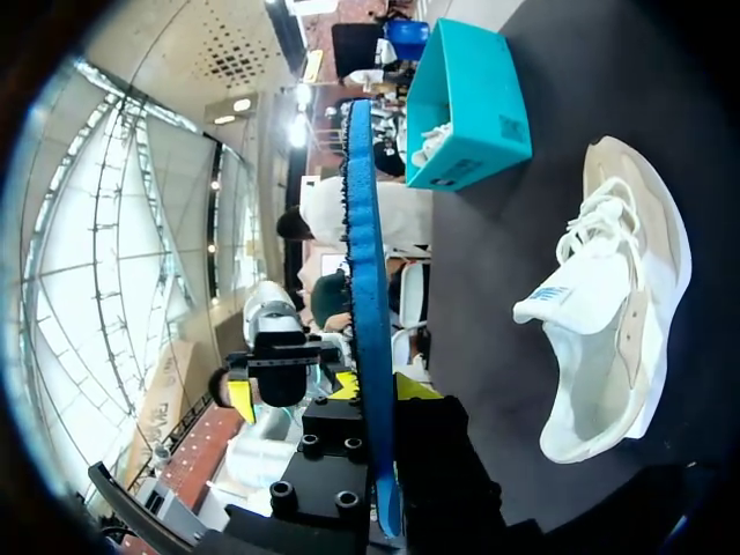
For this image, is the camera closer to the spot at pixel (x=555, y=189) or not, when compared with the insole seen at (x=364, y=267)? No.
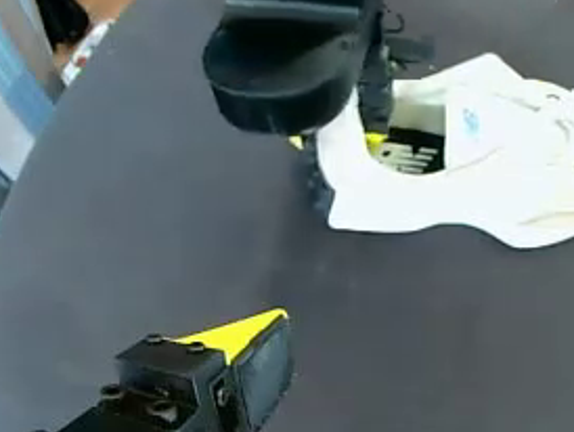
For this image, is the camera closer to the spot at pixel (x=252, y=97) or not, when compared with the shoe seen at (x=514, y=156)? Yes.
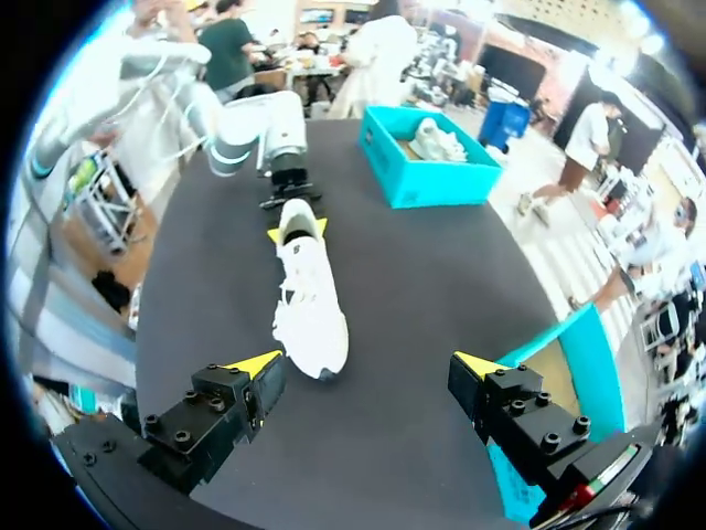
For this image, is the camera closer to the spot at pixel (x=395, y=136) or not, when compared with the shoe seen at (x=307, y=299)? No.
